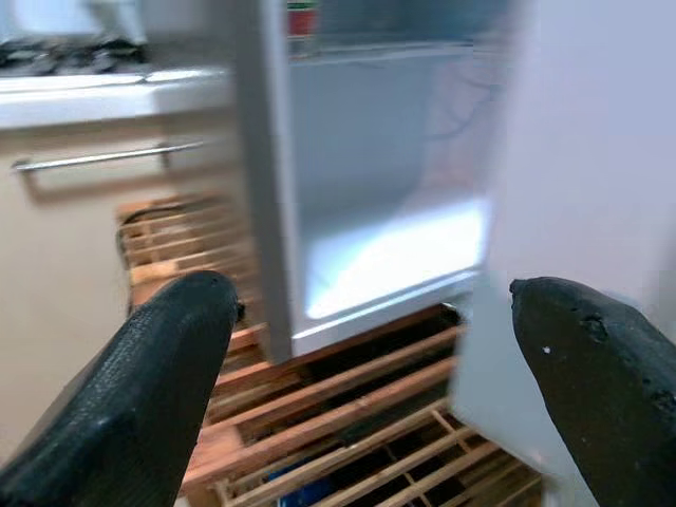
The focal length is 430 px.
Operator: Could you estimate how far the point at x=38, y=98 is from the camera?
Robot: 56 centimeters
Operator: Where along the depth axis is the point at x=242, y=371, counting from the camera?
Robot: 37 centimeters
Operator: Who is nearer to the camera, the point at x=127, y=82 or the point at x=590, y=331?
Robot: the point at x=590, y=331
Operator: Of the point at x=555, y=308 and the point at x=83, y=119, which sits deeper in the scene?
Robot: the point at x=83, y=119
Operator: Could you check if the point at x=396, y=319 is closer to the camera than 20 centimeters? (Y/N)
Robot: N
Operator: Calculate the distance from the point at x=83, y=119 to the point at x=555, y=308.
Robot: 67 centimeters
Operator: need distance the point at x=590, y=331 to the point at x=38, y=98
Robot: 68 centimeters
